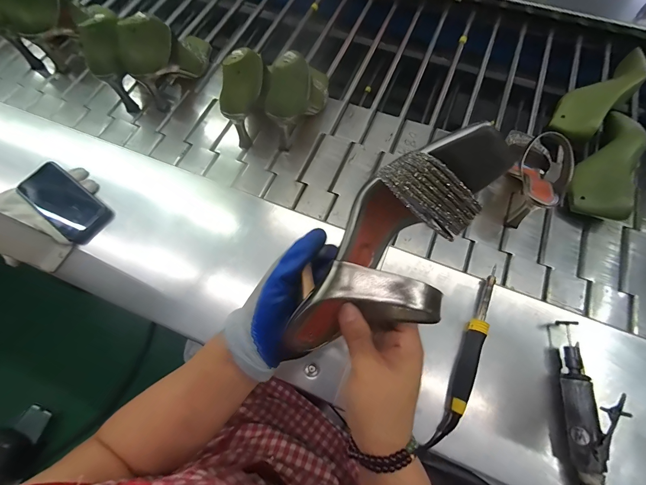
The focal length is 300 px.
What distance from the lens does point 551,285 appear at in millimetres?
506

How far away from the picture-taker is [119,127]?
26.36 inches

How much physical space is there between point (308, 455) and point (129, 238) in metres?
0.451

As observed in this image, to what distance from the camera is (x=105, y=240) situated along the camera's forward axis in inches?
20.19

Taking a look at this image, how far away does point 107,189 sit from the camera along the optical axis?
544mm

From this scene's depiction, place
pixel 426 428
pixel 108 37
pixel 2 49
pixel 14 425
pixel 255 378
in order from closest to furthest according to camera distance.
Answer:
pixel 255 378, pixel 426 428, pixel 108 37, pixel 2 49, pixel 14 425

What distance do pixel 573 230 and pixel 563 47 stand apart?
1.682 feet

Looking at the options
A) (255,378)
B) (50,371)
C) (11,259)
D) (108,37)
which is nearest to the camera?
(255,378)

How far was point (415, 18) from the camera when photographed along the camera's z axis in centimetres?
77.5

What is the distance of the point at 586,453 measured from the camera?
0.359 metres

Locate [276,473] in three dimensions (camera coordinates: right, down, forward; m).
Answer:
(-0.064, 0.313, 0.413)

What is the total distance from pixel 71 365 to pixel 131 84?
1.280m

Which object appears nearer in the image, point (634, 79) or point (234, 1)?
point (634, 79)

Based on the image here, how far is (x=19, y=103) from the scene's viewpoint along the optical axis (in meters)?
0.706

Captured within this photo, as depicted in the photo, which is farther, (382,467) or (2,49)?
(2,49)

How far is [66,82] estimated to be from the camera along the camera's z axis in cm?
72.6

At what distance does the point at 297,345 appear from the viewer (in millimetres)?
263

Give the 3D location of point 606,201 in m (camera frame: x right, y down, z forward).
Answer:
(0.471, -0.069, 0.506)

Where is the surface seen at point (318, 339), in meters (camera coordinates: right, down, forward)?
(-0.004, 0.086, 0.270)

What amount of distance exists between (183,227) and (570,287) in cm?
65.6

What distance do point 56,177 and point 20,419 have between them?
3.511 ft

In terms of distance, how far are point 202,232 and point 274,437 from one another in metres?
0.361

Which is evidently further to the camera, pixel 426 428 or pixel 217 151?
pixel 217 151
